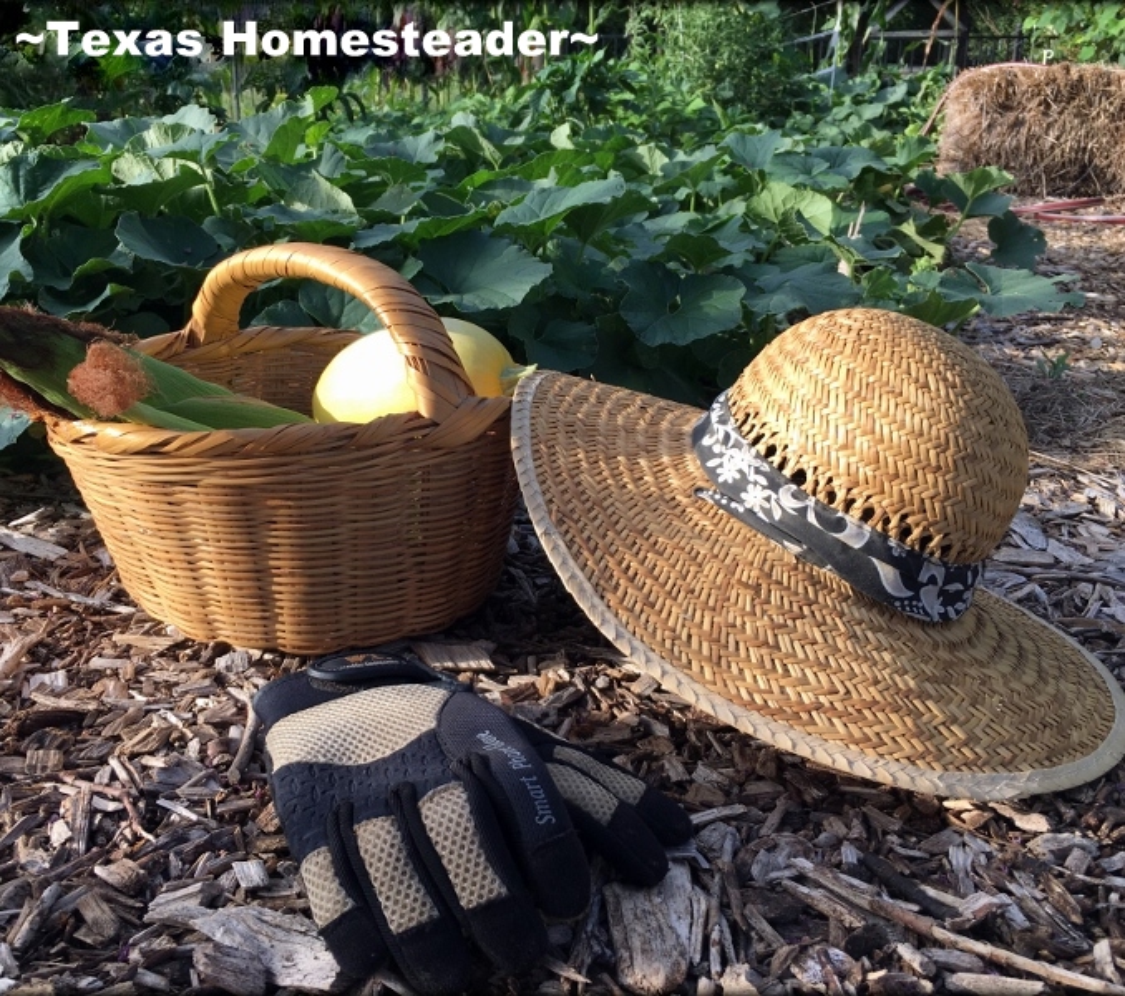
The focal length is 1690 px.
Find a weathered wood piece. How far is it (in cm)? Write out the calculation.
Position in the image: (652, 932)
Opposite edges: (646, 995), (672, 862)
Apparent span = sqrt((672 - 646)**2 + (995 - 862)**2) = 136 px
Physical span ~ 7.3 cm
Distance = focal length * physical span / apparent span = 1690 * 7.3 / 136 = 90.7 cm
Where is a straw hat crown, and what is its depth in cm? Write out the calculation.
Position in the image: (888, 429)
Opposite edges: (759, 356), (1017, 502)
Apparent span = sqrt((1017 - 759)**2 + (502 - 356)**2) = 296 px
Physical span ~ 17.3 cm
Distance = focal length * physical span / apparent span = 1690 * 17.3 / 296 = 98.8 cm
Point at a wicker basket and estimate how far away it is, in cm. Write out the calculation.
Position in the image: (304, 482)
Opposite edges: (75, 482), (513, 475)
Apparent span = sqrt((513 - 75)**2 + (482 - 475)**2) = 438 px
Physical span ~ 28.3 cm
Distance = focal length * physical span / apparent span = 1690 * 28.3 / 438 = 109.2 cm
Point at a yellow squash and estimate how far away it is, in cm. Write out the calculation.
Position in the image: (389, 384)
Opposite edges: (314, 392), (510, 354)
Apparent span = sqrt((510 - 314)**2 + (392 - 354)**2) = 200 px
Physical span ~ 14.0 cm
Distance = focal length * physical span / apparent span = 1690 * 14.0 / 200 = 118.3 cm
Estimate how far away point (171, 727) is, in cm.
107.9
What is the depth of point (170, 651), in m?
1.16
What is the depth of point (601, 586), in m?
0.99
